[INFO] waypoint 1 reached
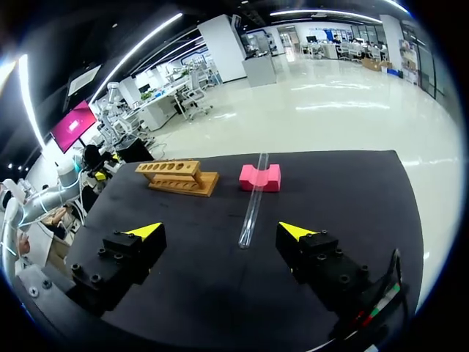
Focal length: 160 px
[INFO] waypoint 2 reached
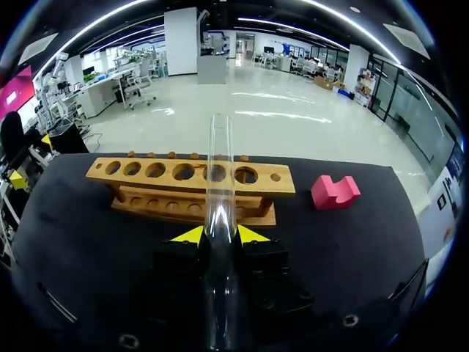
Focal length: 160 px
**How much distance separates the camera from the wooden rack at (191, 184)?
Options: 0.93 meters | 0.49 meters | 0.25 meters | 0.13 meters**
0.13 meters

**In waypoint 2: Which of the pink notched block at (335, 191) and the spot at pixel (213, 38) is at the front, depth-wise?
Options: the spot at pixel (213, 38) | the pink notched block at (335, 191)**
the pink notched block at (335, 191)

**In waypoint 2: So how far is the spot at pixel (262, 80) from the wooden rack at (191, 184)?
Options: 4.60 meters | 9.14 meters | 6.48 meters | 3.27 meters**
4.60 meters

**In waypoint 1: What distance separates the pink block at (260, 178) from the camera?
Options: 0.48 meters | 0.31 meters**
0.31 meters

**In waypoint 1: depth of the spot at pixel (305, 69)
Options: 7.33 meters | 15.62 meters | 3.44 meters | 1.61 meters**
3.44 meters

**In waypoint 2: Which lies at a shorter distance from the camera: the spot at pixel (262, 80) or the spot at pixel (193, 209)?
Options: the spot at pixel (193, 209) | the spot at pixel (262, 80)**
the spot at pixel (193, 209)

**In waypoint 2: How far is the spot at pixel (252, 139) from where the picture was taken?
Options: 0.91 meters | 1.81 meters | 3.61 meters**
1.81 meters

